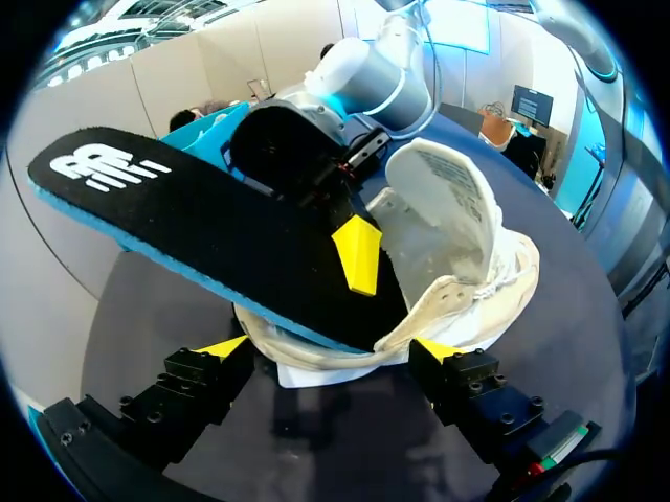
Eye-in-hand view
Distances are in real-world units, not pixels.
straight-line distance the point at 344,103 to the point at 499,123: 1740 mm
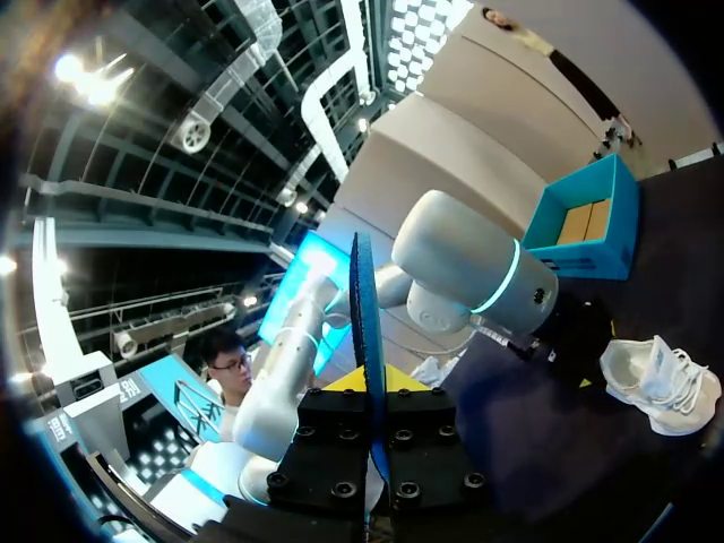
straight-line distance the point at 348,139 to the point at 474,128: 7463 mm
